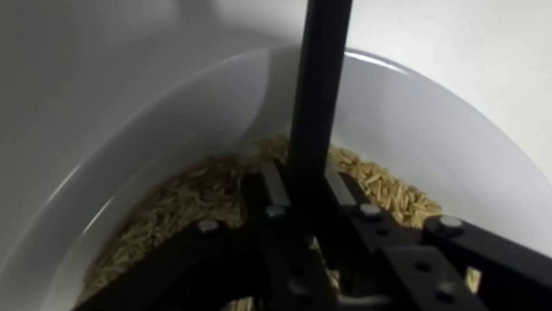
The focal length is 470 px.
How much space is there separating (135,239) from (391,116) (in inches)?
3.83

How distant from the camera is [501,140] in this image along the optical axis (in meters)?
0.169

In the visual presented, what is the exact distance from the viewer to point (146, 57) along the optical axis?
157 millimetres

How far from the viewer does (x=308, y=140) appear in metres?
0.146

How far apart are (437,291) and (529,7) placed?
0.143 metres

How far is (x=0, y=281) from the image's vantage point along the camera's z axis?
135 millimetres

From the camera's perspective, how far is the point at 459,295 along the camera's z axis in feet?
0.309

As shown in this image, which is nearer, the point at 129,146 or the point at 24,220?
the point at 129,146

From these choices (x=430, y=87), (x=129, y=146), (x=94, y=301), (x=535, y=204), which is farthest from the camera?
(x=535, y=204)

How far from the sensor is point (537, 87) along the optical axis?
205mm

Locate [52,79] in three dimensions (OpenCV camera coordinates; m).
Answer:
(-0.077, -0.026, 0.151)

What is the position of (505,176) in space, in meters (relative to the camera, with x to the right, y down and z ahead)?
(0.079, 0.007, 0.178)

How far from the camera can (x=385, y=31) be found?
7.08 inches

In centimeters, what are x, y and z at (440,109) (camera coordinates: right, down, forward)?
(5.3, -1.5, 16.4)

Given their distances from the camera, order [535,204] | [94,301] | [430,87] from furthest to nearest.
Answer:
[535,204] → [430,87] → [94,301]

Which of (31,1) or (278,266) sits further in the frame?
(31,1)

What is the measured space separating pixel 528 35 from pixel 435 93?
0.211ft

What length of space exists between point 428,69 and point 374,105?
0.134ft

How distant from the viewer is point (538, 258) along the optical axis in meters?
0.118

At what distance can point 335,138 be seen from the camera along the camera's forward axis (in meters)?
0.170

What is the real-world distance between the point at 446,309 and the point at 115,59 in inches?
4.84

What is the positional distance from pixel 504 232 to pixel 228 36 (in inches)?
5.01

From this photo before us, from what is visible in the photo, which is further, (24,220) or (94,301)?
(24,220)
